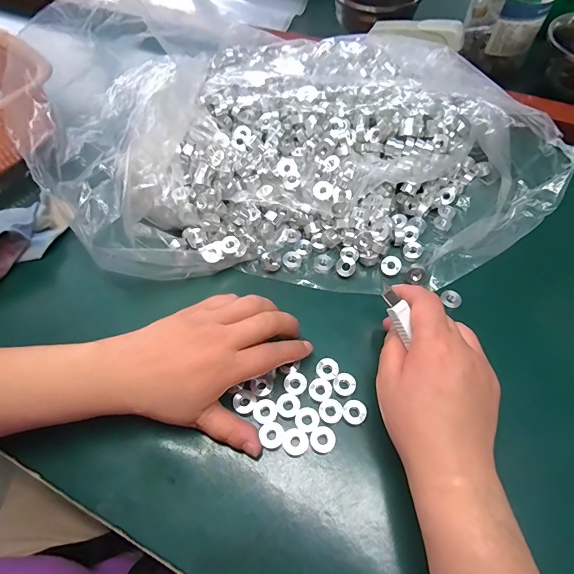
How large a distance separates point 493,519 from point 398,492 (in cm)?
7.2

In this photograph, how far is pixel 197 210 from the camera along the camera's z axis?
36.3 centimetres

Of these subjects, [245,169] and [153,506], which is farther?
[245,169]

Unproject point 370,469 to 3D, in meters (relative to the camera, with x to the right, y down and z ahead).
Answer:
(0.060, 0.131, 0.270)

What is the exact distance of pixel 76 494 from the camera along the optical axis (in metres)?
0.27

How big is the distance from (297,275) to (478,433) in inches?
7.85

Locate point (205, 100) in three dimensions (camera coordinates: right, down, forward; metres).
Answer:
(-0.094, -0.218, 0.455)

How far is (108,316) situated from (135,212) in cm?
10.3

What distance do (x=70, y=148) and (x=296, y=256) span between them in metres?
0.23

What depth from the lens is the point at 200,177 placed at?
14.81 inches

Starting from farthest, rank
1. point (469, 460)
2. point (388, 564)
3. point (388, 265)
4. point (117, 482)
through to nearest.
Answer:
1. point (388, 265)
2. point (117, 482)
3. point (388, 564)
4. point (469, 460)

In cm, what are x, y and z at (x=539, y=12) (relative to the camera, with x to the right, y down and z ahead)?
(31.1, -33.7, 47.0)

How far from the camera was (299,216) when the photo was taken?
37.8 centimetres

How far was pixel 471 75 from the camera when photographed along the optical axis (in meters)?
0.39

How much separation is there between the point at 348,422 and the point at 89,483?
18.9cm

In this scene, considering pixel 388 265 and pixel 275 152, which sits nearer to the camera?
pixel 388 265

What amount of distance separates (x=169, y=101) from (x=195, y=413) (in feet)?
0.93

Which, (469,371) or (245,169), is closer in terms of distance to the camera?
(469,371)

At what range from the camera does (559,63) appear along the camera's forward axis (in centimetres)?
47.2

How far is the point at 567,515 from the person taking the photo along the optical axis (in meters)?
0.49

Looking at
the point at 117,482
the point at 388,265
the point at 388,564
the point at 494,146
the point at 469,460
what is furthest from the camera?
the point at 494,146

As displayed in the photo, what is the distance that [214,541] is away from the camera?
25.1 centimetres

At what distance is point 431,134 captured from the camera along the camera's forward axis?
394 millimetres
